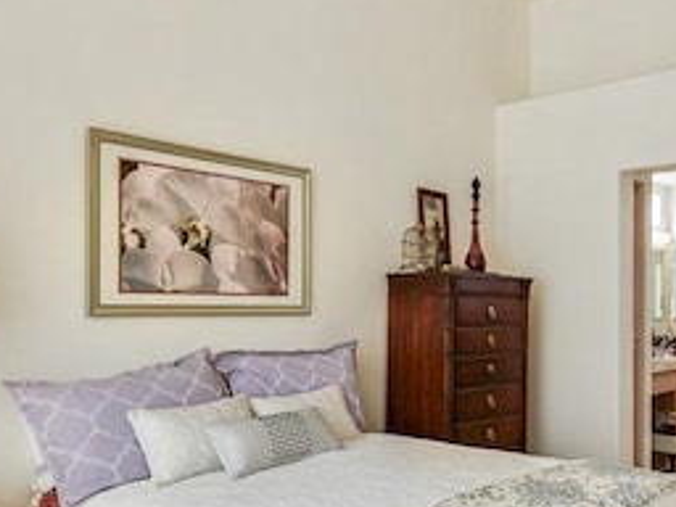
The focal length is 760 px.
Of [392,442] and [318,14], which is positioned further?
[318,14]

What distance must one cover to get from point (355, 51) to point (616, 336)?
217 centimetres

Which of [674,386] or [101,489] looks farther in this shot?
[674,386]

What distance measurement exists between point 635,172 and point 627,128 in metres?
0.26

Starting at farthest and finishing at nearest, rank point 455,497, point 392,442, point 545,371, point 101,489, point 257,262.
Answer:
1. point 545,371
2. point 257,262
3. point 392,442
4. point 101,489
5. point 455,497

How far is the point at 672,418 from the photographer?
5205 millimetres

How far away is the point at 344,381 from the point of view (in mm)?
3639

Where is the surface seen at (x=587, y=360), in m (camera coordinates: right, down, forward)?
(1.52, 0.65, 4.42)

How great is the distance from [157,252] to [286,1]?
145 cm

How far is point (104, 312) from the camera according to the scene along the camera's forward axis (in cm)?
342

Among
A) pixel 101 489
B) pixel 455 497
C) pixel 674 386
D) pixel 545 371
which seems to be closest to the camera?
pixel 455 497

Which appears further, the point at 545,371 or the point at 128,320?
the point at 545,371

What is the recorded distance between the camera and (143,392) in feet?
10.2

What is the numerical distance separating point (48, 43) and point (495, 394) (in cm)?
256

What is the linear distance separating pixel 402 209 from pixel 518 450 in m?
1.52

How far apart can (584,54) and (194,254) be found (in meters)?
2.87

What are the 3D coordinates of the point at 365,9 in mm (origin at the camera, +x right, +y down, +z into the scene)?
(194, -1305, 4385)

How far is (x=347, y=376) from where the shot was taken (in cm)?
367

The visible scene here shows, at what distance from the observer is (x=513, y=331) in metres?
4.23

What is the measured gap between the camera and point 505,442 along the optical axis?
407 centimetres

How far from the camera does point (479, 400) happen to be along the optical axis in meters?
3.98

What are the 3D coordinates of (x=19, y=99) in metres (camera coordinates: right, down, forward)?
(-1.15, -0.56, 3.35)

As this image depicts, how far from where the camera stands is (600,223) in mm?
4375
